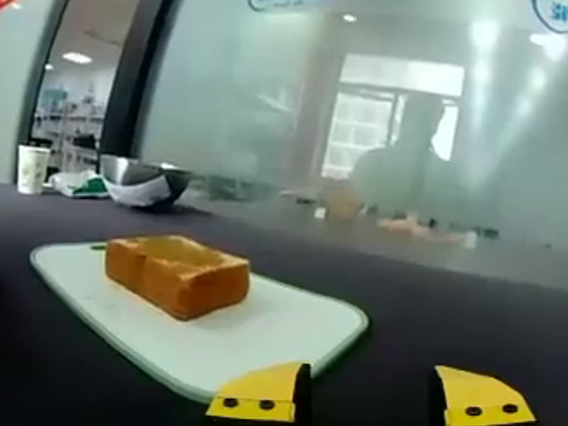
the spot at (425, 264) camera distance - 62.8 cm
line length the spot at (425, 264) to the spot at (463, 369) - 43.0 cm
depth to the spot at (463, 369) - 22.0 cm
